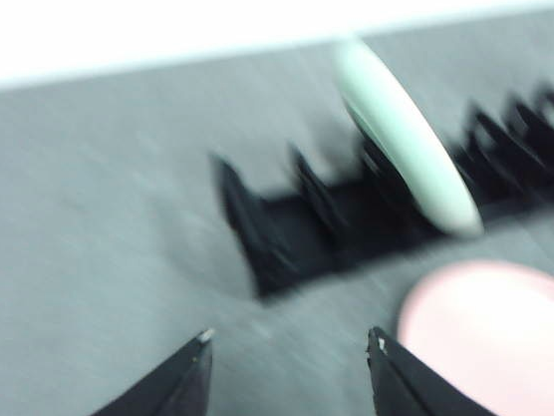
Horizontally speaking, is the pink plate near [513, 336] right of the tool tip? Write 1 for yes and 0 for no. 1
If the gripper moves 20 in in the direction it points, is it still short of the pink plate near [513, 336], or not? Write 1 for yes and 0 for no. 0
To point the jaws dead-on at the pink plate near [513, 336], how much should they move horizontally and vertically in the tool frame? 7.4 in right, 5.8 in down
